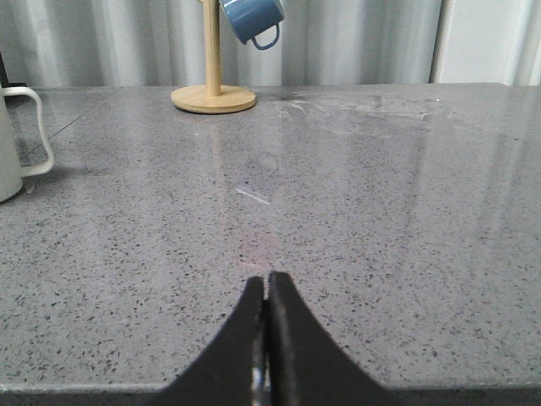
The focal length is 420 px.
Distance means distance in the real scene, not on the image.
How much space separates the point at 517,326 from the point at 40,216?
0.327 meters

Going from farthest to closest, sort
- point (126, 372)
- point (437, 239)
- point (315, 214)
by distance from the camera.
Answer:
point (315, 214)
point (437, 239)
point (126, 372)

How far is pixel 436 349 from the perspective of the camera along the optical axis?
206 millimetres

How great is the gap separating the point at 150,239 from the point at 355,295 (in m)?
0.146

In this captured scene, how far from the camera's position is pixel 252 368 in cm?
7.0

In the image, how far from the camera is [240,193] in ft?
1.177

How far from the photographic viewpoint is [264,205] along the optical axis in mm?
338

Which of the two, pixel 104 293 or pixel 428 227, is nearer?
pixel 104 293

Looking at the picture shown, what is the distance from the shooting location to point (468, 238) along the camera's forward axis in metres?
0.295

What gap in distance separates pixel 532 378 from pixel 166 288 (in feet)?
0.630

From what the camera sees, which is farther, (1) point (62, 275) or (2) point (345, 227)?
(2) point (345, 227)

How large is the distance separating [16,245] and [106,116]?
32.1 cm

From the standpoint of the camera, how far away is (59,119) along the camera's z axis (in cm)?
55.6

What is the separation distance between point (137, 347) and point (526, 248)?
10.02 inches

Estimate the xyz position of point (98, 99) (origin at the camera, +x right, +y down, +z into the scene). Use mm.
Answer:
(-264, -146, 653)

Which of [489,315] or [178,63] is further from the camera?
[178,63]

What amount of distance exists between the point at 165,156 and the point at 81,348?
25.6 cm

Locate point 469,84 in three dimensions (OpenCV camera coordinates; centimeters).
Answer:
(35.6, -19.3, 74.2)

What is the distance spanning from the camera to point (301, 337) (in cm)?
8.1

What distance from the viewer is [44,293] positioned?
0.243 metres

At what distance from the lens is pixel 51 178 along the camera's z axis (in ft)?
1.265

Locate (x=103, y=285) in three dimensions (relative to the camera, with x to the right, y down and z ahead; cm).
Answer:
(-9.8, 5.5, 25.0)

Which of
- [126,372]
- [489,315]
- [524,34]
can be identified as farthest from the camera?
[524,34]
